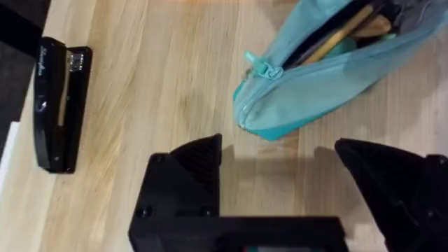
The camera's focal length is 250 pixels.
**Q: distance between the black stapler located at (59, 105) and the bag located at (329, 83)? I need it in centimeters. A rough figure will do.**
Approx. 33 cm

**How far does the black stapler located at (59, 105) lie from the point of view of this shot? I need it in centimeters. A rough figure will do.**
Approx. 34 cm

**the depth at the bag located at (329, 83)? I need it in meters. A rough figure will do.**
Approx. 0.24 m

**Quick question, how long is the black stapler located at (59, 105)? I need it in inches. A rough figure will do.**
Approx. 7 in

